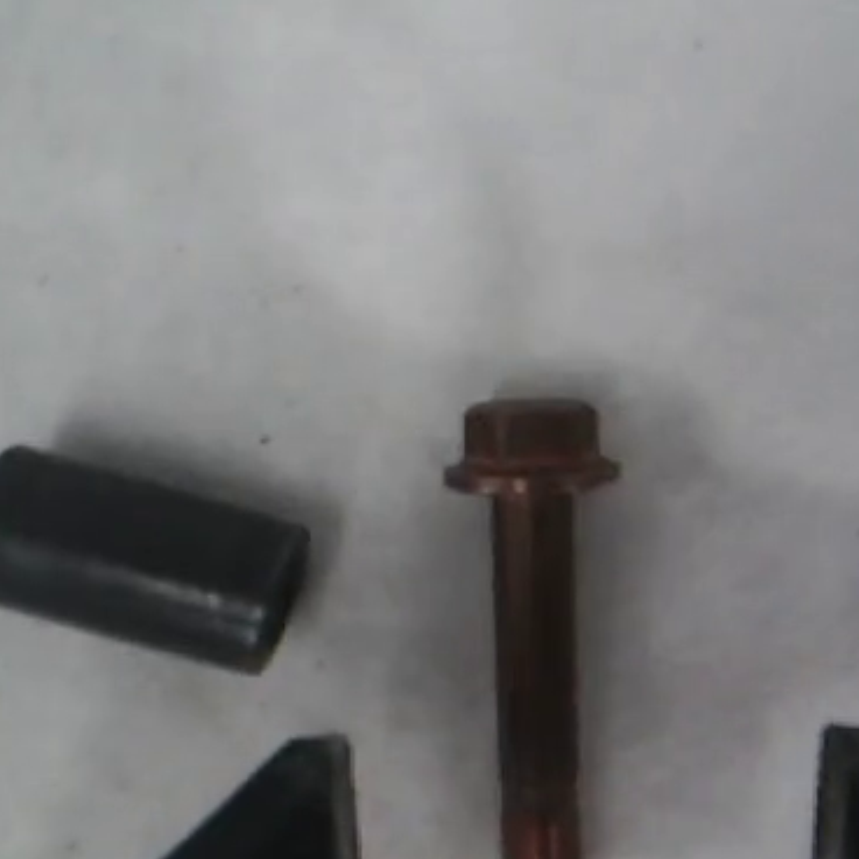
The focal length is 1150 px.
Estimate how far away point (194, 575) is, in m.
0.13
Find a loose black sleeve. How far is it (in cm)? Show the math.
Pixel: (131, 559)
Edges: (107, 636), (152, 479)
Apparent size = sqrt((152 - 107)^2 + (636 - 479)^2) = 163 px
Actual size: about 1.8 cm
Depth = focal length * actual size / apparent size = 1150 * 1.8 / 163 = 12.7 cm
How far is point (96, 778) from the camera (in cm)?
13.8
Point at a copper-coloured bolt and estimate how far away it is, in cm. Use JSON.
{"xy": [531, 708], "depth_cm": 13.2}
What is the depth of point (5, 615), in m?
0.14
